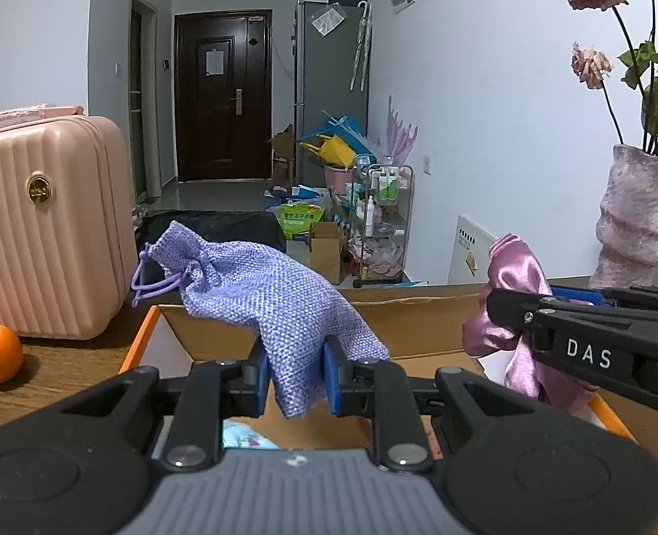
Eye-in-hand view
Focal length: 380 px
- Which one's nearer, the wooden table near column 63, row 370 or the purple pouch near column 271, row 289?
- The purple pouch
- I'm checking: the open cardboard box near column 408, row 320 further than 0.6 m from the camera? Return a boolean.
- False
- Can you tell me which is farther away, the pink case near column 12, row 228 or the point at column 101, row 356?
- The point at column 101, row 356
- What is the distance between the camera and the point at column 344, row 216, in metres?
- Roughly 2.357 m
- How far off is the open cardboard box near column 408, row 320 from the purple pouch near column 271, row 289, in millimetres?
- Roughly 228 mm
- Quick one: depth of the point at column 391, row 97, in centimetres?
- Roughly 217.4 cm
